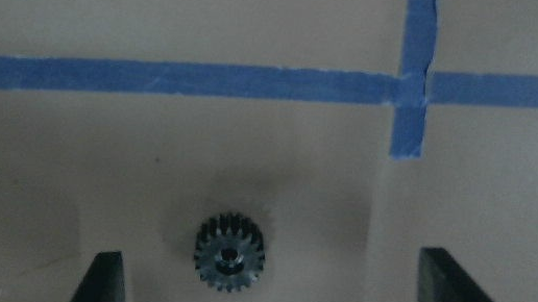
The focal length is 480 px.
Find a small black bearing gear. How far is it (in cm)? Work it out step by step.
Position in the image: (230, 243)
Edges: (226, 214), (232, 291)
Size in the image = √((232 − 226)² + (291 − 214)²) = 77 px
Actual size ≈ 2.4 cm
Depth = focal length × actual size ÷ size in the image = 480 × 2.4 ÷ 77 = 15.0 cm
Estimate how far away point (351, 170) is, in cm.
15.1
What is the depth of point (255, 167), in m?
0.151
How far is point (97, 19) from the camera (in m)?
0.141
